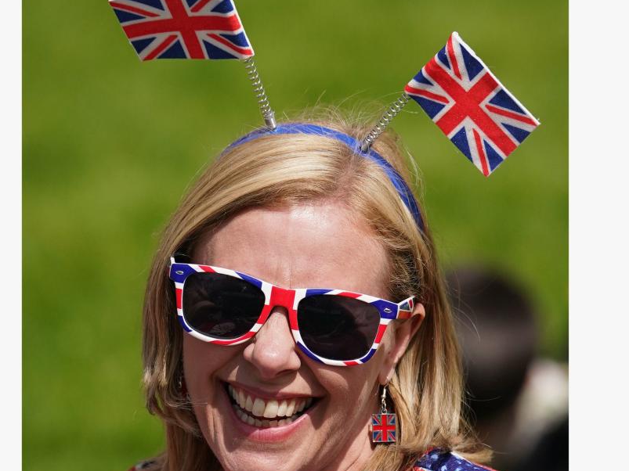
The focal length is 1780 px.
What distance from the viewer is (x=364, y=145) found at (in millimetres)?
5074

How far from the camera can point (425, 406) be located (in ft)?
17.0

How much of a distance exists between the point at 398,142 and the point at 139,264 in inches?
394

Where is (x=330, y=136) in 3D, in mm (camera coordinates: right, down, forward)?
(45, -282, 5062)

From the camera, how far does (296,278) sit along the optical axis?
4.53 m

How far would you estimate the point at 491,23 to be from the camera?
20.2 metres

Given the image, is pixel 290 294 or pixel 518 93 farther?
pixel 518 93

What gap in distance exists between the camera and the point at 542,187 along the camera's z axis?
55.2 ft

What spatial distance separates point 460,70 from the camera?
4.55 m

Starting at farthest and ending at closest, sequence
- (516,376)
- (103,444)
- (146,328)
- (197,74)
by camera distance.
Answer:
(197,74) → (103,444) → (516,376) → (146,328)

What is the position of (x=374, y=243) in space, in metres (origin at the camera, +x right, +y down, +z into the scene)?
(0.16, 0.02, 4.78)

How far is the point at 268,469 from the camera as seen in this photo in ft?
15.2

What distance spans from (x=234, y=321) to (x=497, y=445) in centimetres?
368

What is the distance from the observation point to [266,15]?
20752mm

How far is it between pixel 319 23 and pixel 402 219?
15.9 m

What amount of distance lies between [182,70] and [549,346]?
851 cm

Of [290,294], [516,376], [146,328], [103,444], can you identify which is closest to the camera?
[290,294]

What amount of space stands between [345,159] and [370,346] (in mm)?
579

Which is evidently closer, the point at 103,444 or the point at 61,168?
the point at 103,444

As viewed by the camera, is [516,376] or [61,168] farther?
[61,168]

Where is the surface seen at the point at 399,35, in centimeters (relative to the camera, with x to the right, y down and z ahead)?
(97, -228, 2028)

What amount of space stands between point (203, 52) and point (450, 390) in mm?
1280

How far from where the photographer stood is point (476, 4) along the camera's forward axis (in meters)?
20.8
